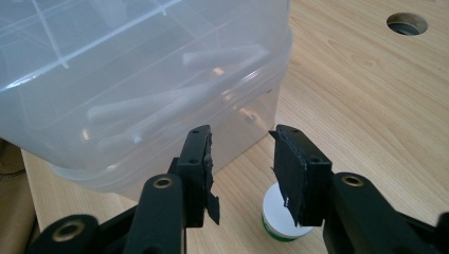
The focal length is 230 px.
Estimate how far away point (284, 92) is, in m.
0.28
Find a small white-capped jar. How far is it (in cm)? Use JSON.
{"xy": [277, 215], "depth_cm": 16.4}
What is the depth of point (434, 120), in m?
0.24
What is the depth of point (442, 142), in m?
0.23
